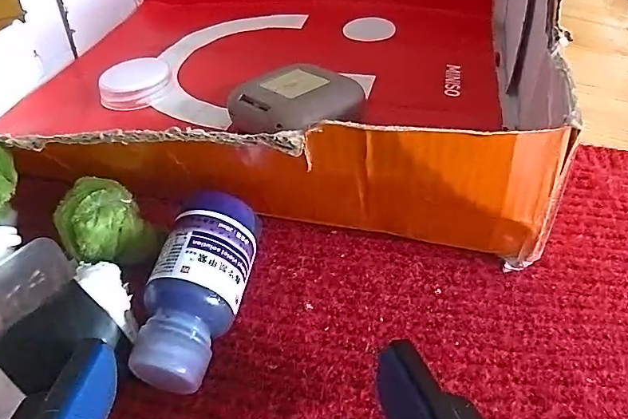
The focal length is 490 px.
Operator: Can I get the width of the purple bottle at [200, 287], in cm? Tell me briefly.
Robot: The purple bottle at [200, 287] measures 2.7 centimetres across.
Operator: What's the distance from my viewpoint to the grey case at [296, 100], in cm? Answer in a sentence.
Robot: In this image, the depth of the grey case at [296, 100] is roughly 18.8 centimetres.
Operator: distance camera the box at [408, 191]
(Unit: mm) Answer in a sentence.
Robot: The box at [408, 191] has a depth from the camera of 133 millimetres.
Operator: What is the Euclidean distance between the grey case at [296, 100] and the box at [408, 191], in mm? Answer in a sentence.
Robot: Going straight from the grey case at [296, 100] to the box at [408, 191] covers 72 millimetres.
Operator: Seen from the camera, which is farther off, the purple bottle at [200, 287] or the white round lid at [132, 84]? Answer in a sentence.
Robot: As for the purple bottle at [200, 287] and the white round lid at [132, 84], the farther away is the white round lid.
